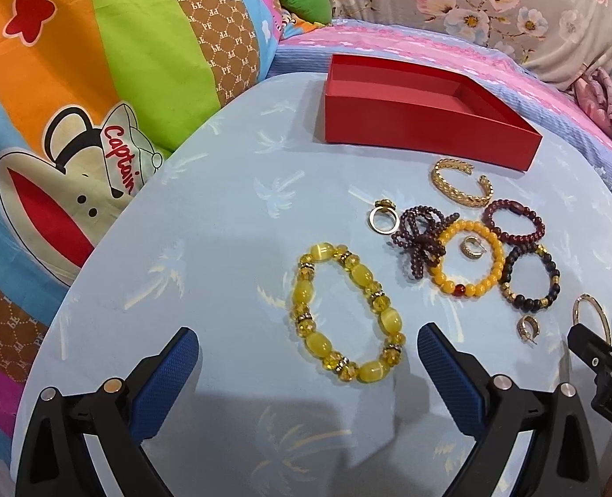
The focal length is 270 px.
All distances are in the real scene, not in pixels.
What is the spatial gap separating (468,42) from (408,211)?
4.166ft

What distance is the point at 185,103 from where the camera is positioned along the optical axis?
271mm

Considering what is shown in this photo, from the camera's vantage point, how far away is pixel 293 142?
25.0 cm

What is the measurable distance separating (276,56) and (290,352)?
22.54 inches

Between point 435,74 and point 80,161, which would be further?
point 435,74

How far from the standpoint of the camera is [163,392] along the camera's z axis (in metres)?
0.076

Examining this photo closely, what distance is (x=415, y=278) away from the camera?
0.499 feet

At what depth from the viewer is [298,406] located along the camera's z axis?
0.110 m

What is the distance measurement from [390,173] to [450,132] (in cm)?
8.2

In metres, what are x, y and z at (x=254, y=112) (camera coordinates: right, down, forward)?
(-0.063, -0.167, 0.301)

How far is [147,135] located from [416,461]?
36.4cm

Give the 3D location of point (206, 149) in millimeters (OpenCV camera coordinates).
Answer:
(-100, -100, 247)

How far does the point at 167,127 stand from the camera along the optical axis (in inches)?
10.29

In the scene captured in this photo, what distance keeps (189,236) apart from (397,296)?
0.139 m

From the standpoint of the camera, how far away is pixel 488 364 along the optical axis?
4.51 inches

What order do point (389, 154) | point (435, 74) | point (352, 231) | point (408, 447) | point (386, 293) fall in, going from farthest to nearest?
point (435, 74) > point (389, 154) > point (352, 231) > point (386, 293) > point (408, 447)

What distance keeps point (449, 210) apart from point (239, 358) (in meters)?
0.179

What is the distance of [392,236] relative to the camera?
16.4 centimetres

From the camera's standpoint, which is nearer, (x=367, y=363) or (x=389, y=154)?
(x=367, y=363)

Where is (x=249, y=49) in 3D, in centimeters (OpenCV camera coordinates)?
(-9.1, -32.0, 34.3)

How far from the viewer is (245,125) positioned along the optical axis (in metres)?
0.278

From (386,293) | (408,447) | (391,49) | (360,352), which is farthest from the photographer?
(391,49)

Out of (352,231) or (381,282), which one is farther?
(352,231)
